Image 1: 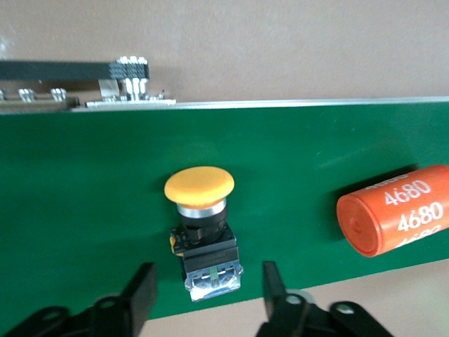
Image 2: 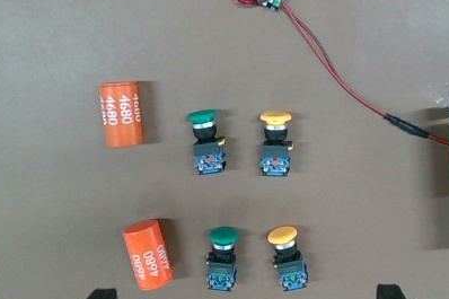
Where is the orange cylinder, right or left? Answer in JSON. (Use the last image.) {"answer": "left"}
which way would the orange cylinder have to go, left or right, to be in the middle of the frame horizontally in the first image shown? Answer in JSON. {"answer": "left"}
